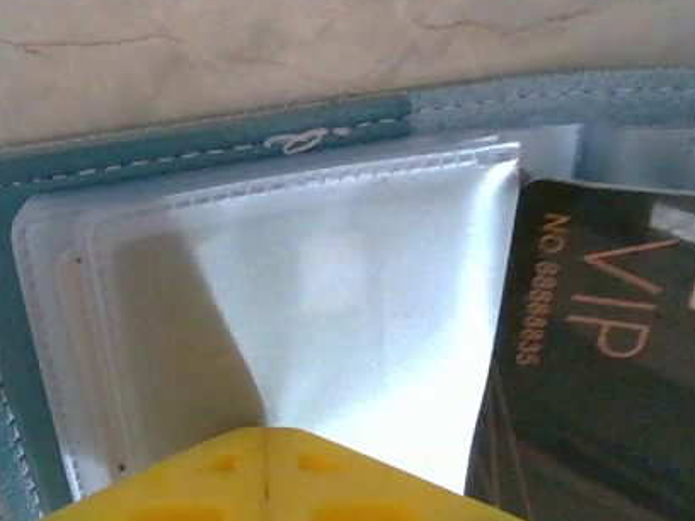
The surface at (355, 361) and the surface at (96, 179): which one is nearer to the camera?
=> the surface at (96, 179)
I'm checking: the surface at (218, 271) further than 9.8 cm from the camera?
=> no
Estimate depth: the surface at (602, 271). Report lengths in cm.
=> about 8.9 cm
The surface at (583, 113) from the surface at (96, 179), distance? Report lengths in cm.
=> about 6.2 cm
